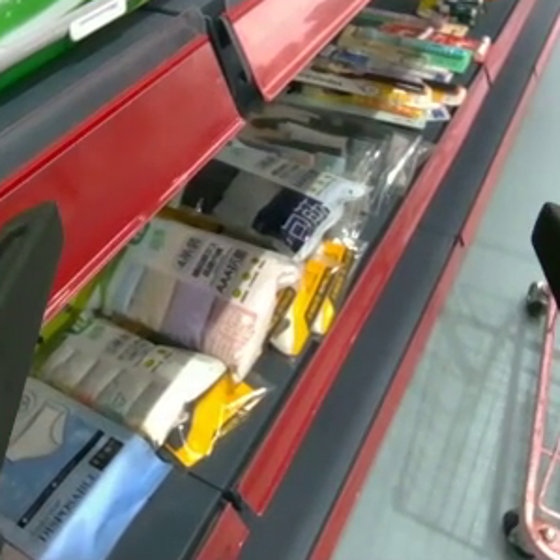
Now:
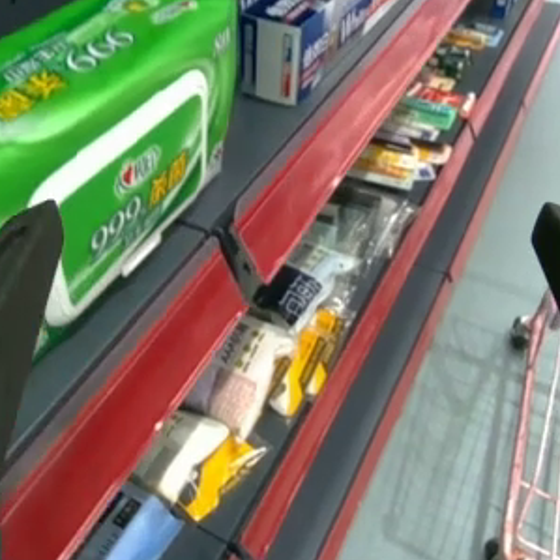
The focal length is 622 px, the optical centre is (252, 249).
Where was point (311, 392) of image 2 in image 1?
[318, 330]
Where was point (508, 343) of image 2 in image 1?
[523, 310]
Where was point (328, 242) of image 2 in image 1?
[336, 170]
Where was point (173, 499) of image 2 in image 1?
[159, 440]
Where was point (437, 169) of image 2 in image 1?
[451, 110]
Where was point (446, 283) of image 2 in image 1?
[458, 247]
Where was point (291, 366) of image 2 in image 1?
[295, 299]
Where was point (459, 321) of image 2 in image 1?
[471, 289]
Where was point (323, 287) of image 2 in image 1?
[330, 212]
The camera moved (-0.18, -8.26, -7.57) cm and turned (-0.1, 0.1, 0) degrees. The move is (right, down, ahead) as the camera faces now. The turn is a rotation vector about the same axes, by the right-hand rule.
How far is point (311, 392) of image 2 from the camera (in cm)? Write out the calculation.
Same point in image 1: (318, 330)
Lens distortion: small
Without the rotation = (318, 330) rotated by (0.1, -0.1, 0) degrees = (317, 329)
Shift in y = 329 - 392 = -63 px
Pixels from centre = 329 - 249 = 80 px
Depth = (focal length * move down - pixels from centre * move ahead) / shift = (622 * (-8.26) - 80 * (-7.57)) / (-63) = (-5137.72 - (-605.6)) / (-63) = -4532.12 / (-63) = 71.9 cm
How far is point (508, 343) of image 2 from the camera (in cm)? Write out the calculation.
Same point in image 1: (523, 310)
Lens distortion: small
Without the rotation = (523, 310) rotated by (0.1, -0.1, 0) degrees = (522, 309)
Shift in y = 309 - 343 = -34 px
Pixels from centre = 309 - 249 = 60 px
Depth = (focal length * move down - pixels from centre * move ahead) / shift = (622 * (-8.26) - 60 * (-7.57)) / (-34) = (-5137.72 - (-454.2)) / (-34) = -4683.52 / (-34) = 137.8 cm
